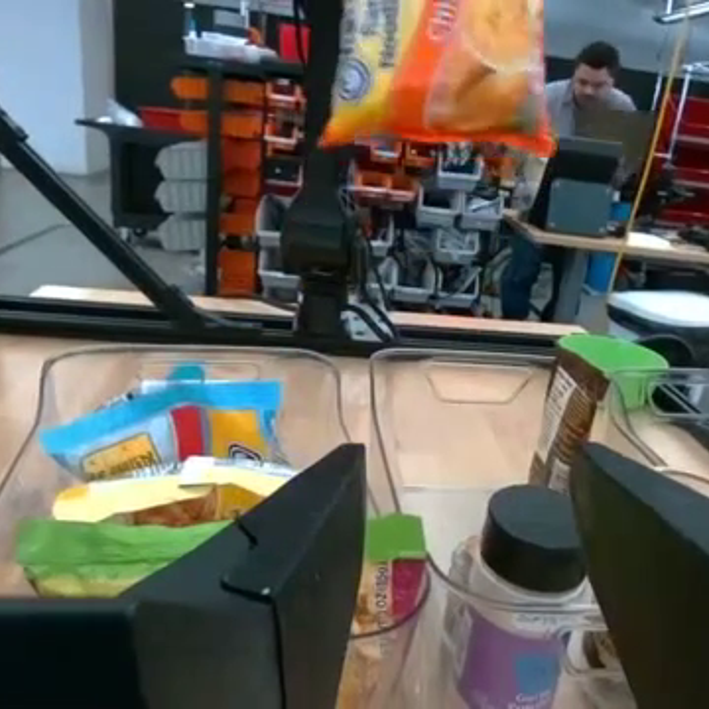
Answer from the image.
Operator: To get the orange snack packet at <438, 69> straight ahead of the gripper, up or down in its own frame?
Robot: Up
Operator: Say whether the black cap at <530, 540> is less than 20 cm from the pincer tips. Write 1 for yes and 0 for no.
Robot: 1
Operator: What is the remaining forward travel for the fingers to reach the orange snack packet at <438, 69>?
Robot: Approx. 25.9 cm
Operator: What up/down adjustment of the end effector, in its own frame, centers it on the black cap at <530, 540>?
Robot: 9.6 cm down
